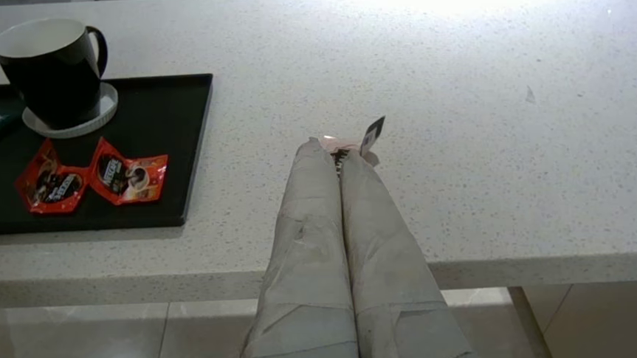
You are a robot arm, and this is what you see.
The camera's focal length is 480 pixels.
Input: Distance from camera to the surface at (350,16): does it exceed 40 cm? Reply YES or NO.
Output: YES.
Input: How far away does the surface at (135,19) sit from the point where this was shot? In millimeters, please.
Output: 745 mm.
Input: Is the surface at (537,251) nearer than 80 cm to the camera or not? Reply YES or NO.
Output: YES.
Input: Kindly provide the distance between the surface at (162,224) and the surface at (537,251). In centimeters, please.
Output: 30.8 cm.
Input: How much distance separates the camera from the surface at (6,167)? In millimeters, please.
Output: 466 mm.
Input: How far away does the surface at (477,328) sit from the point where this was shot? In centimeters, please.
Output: 129.3 cm.
